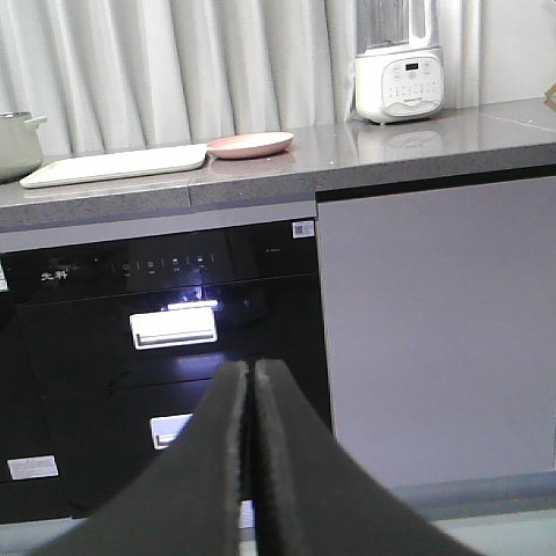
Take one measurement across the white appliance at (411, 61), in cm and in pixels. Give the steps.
Actual span ≈ 20.3 cm
Endpoints: (356, 61), (441, 61)
Span in pixels = 441 - 356 = 85 px
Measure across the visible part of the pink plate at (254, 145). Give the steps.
Actual span ≈ 19.0 cm
Endpoints: (209, 150), (292, 141)
Span in pixels = sqrt((292 - 209)^2 + (150 - 141)^2) = 83 px
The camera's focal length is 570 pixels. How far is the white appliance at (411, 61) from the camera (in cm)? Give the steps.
Distance = focal length * actual span / span in pixels = 570 * 20.3 / 85 = 136.1 cm
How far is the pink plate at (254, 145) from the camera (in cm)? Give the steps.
Distance = focal length * actual span / span in pixels = 570 * 19.0 / 83 = 130.5 cm
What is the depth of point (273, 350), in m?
1.167
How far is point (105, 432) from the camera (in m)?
1.241
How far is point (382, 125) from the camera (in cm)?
147.8
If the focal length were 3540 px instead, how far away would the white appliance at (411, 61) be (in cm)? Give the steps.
Distance = focal length * actual span / span in pixels = 3540 * 20.3 / 85 = 845.4 cm
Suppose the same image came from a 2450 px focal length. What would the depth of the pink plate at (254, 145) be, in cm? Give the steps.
Distance = focal length * actual span / span in pixels = 2450 * 19.0 / 83 = 560.8 cm
